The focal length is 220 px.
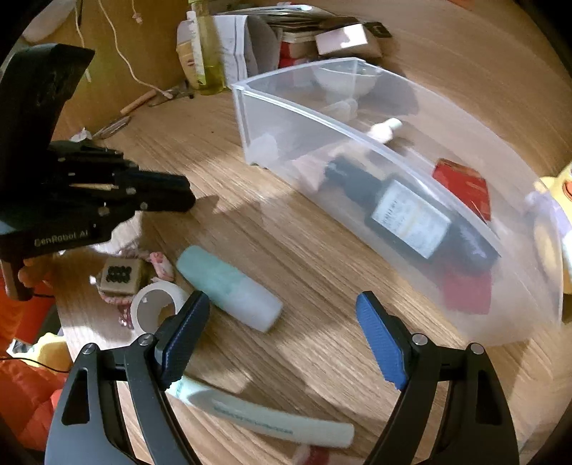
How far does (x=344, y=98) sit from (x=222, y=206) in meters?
0.186

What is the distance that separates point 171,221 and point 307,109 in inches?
5.12

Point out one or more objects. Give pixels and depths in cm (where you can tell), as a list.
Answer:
- dark bottle (411, 214): 9.5 cm
- white bottle (386, 129): 18.4 cm
- pale tube (271, 418): 8.0 cm
- red box (462, 185): 13.6 cm
- clear bin (421, 149)
- teal bottle (229, 286): 11.8 cm

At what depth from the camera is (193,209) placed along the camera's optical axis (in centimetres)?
16.7

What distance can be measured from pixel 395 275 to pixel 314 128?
10.6cm

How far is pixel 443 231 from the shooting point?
0.273ft

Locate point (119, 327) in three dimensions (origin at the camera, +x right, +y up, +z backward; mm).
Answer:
(-115, -63, -115)

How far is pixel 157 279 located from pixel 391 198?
0.147 meters

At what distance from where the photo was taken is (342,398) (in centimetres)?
9.5

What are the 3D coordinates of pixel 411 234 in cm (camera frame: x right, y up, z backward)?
(6.9, 0.2, -10.4)

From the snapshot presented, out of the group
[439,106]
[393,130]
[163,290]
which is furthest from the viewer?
[393,130]

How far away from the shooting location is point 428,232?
0.092 metres

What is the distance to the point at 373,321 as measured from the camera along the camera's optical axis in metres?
0.090

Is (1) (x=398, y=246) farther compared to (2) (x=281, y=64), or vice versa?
(2) (x=281, y=64)

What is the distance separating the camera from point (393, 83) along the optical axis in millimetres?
166

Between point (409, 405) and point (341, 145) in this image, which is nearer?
point (409, 405)

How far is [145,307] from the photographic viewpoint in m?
0.109

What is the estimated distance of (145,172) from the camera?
5.10 inches
